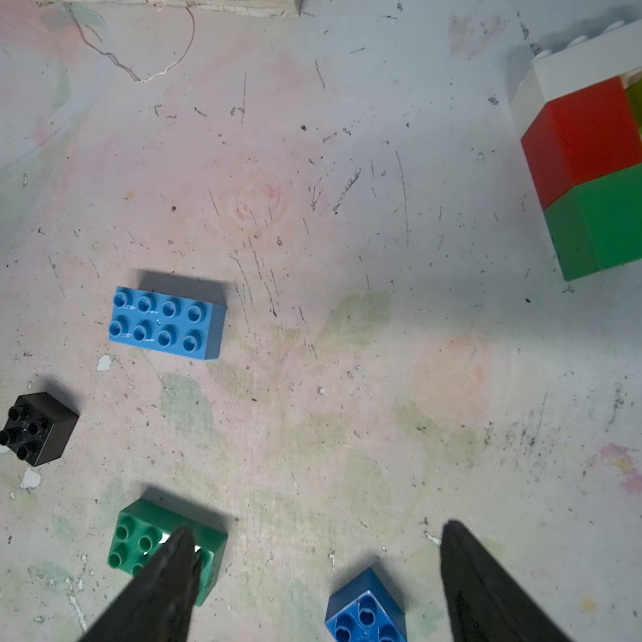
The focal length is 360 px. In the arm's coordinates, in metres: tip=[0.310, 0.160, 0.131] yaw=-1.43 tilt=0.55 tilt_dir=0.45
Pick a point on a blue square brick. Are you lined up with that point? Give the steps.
Blue square brick: pixel (364, 609)
Going straight down, the gripper lands at: (350, 436)
Gap right in the picture ≈ 0.008 m
Gap up in the picture ≈ -0.080 m
Picture right, in the arm's axes = (cos(yaw), sin(yaw)) = (cos(-1.43), sin(-1.43)) = (0.140, -0.990)
Picture up, in the arm's axes = (-sin(yaw), cos(yaw)) = (0.990, 0.140)
Move = gap right · picture right + gap up · picture up = 0.008 · (0.140, -0.990) + (-0.080) · (0.990, 0.140) = (-0.078, -0.019) m
New position = tip + move = (0.310, 0.160) + (-0.078, -0.019) = (0.232, 0.141) m
Length of the move = √((-0.078)² + (-0.019)²) = 0.080 m
Lined up (within 0.02 m)? 0.080 ≥ 0.02, so no
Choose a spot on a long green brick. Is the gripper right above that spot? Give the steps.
Long green brick: pixel (138, 536)
Going straight down, the gripper lands at: (350, 436)
Gap right in the picture ≈ -0.124 m
Gap up in the picture ≈ -0.056 m
Picture right, in the arm's axes = (cos(yaw), sin(yaw)) = (cos(-1.43), sin(-1.43)) = (0.140, -0.990)
Picture up, in the arm's axes = (-sin(yaw), cos(yaw)) = (0.990, 0.140)
Move = gap right · picture right + gap up · picture up = -0.124 · (0.140, -0.990) + (-0.056) · (0.990, 0.140) = (-0.073, 0.115) m
New position = tip + move = (0.310, 0.160) + (-0.073, 0.115) = (0.237, 0.275) m
Length of the move = √((-0.073)² + 0.115²) = 0.136 m
Lined up (within 0.02 m)? 0.136 ≥ 0.02, so no
